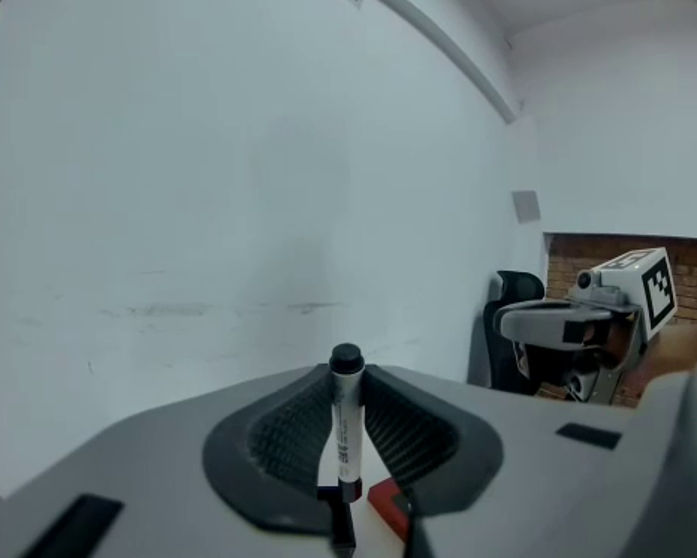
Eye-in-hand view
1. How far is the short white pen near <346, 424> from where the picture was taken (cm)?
Approx. 11.9cm.
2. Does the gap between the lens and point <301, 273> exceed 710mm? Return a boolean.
False
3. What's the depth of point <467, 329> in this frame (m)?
Approx. 0.929m.
